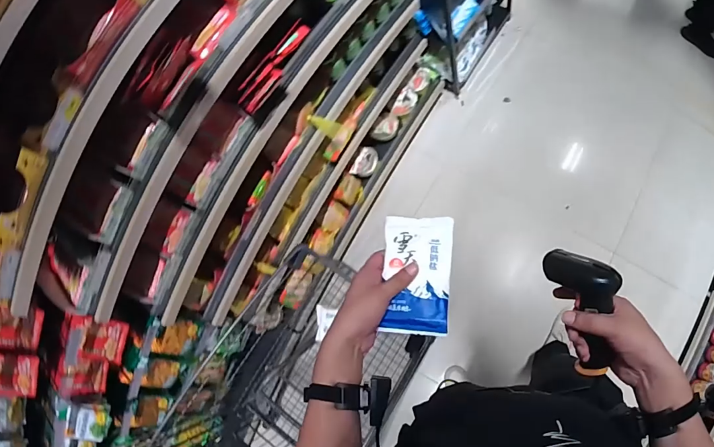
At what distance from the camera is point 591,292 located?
1.373 ft

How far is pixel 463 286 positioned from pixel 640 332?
1.256 m

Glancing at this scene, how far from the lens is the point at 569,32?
5.543 ft

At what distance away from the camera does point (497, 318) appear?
1.561m

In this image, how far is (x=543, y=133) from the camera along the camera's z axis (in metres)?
1.711

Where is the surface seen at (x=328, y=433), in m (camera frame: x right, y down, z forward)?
(-0.050, 0.266, 0.473)

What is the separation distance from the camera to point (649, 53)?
60.89 inches

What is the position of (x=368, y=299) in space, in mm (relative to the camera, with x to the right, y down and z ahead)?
(13, 99, 532)

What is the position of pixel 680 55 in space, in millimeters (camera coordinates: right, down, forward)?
(1627, -927, 1487)

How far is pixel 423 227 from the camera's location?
59.0 centimetres

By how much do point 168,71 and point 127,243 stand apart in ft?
1.098

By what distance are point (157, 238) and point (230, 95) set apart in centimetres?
35.4

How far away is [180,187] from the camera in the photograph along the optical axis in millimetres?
855

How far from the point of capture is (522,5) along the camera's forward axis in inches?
69.91

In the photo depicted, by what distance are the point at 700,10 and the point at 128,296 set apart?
2783 mm

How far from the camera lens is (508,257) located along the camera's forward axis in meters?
1.612
